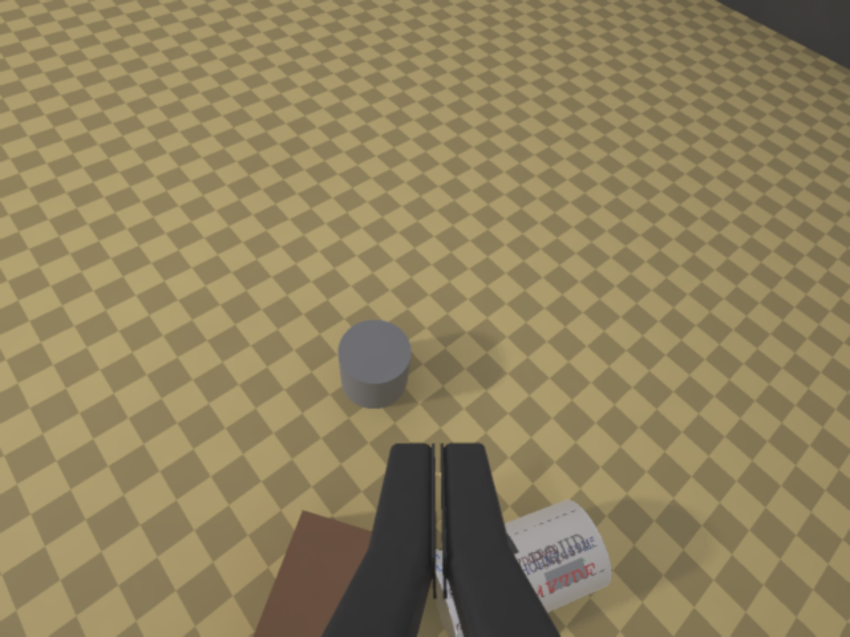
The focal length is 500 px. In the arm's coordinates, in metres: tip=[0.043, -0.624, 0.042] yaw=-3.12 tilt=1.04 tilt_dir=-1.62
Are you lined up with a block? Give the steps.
Block: pixel (312, 576)
Going straight down, the gripper lands at: (405, 547)
Gap right in the picture ~ -0.033 m
Gap up in the picture ~ -0.012 m
Picture right, in the arm's axes = (cos(yaw), sin(yaw)) = (cos(-3.12), sin(-3.12)) = (-1.000, -0.022)
Picture up, in the arm's axes = (-sin(yaw), cos(yaw)) = (0.022, -1.000)
Move = gap right * picture right + gap up * picture up = -0.033 * (-1.000, -0.022) + (-0.012) * (0.022, -1.000) = (0.033, 0.013) m
Goal = tip + move = (0.043, -0.624) + (0.033, 0.013) = (0.076, -0.611) m
Distance to move = sqrt(0.033**2 + 0.013**2) = 0.035 m
Lined up (within 0.02 m)? 0.035 >= 0.02, so no
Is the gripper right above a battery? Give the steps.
Battery: pixel (547, 559)
Going straight down, the gripper lands at: (405, 547)
Gap right in the picture ~ 0.049 m
Gap up in the picture ~ -0.008 m
Picture right, in the arm's axes = (cos(yaw), sin(yaw)) = (cos(-3.12), sin(-3.12)) = (-1.000, -0.022)
Picture up, in the arm's axes = (-sin(yaw), cos(yaw)) = (0.022, -1.000)
Move = gap right * picture right + gap up * picture up = 0.049 * (-1.000, -0.022) + (-0.008) * (0.022, -1.000) = (-0.049, 0.007) m
Goal = tip + move = (0.043, -0.624) + (-0.049, 0.007) = (-0.006, -0.617) m
Distance to move = sqrt((-0.049)**2 + 0.007**2) = 0.049 m
Lined up (within 0.02 m)? 0.049 >= 0.02, so no
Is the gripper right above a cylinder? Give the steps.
Cylinder: pixel (373, 362)
Going straight down, the gripper lands at: (405, 547)
Gap right in the picture ~ -0.017 m
Gap up in the picture ~ 0.069 m
Picture right, in the arm's axes = (cos(yaw), sin(yaw)) = (cos(-3.12), sin(-3.12)) = (-1.000, -0.022)
Picture up, in the arm's axes = (-sin(yaw), cos(yaw)) = (0.022, -1.000)
Move = gap right * picture right + gap up * picture up = -0.017 * (-1.000, -0.022) + 0.069 * (0.022, -1.000) = (0.019, -0.069) m
Goal = tip + move = (0.043, -0.624) + (0.019, -0.069) = (0.062, -0.693) m
Distance to move = sqrt(0.019**2 + (-0.069)**2) = 0.072 m
Lined up (within 0.02 m)? 0.072 >= 0.02, so no
